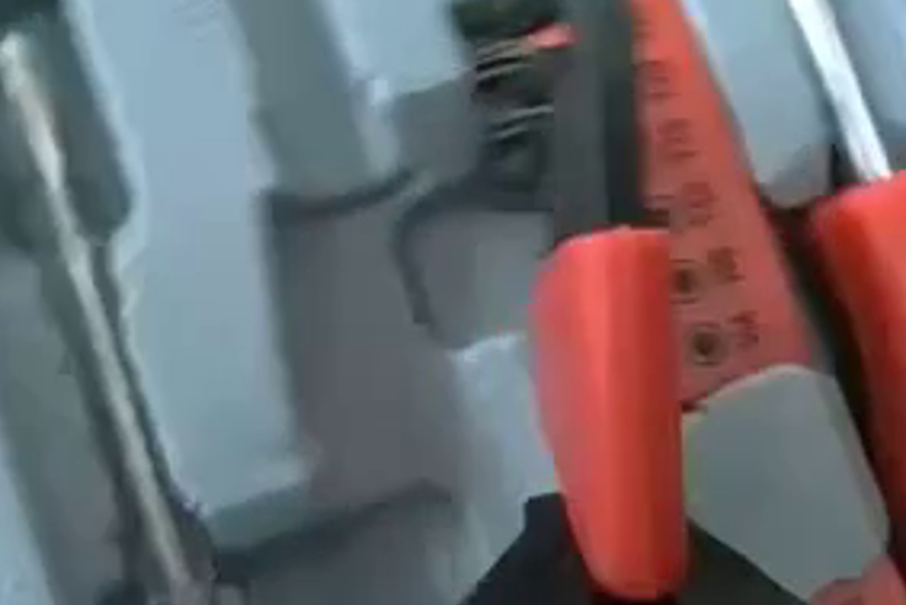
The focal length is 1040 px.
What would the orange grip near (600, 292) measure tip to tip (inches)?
about 1.2 inches

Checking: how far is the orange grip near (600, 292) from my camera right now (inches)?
about 3.4 inches

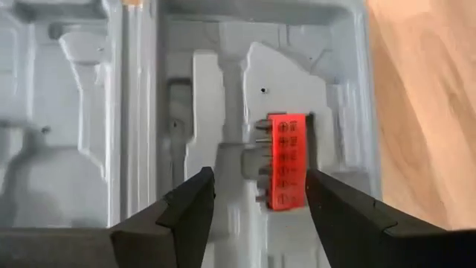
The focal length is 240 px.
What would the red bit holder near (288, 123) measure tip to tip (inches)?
about 1.9 inches

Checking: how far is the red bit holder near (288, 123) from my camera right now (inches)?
about 4.9 inches

